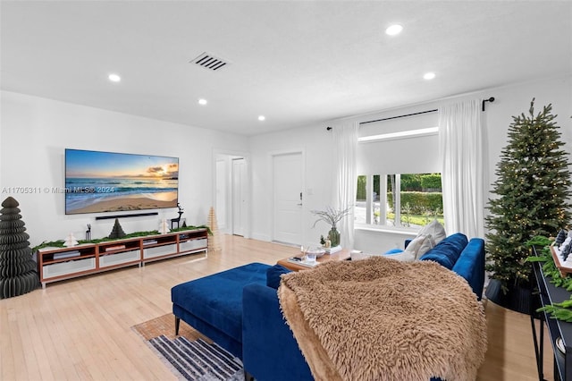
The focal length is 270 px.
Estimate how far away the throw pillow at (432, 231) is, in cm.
265.2
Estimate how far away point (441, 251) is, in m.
2.095
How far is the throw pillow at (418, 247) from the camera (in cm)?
228.8
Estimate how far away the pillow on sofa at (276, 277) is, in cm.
161.9
